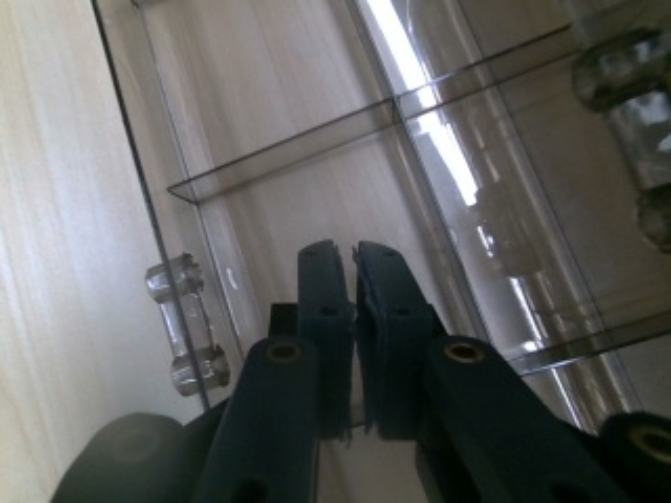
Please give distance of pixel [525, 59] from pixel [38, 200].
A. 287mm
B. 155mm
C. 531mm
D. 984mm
B

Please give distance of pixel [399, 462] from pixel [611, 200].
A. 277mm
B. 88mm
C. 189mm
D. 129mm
B

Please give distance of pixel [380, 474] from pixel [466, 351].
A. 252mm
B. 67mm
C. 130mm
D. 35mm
B

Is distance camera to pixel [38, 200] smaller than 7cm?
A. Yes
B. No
B

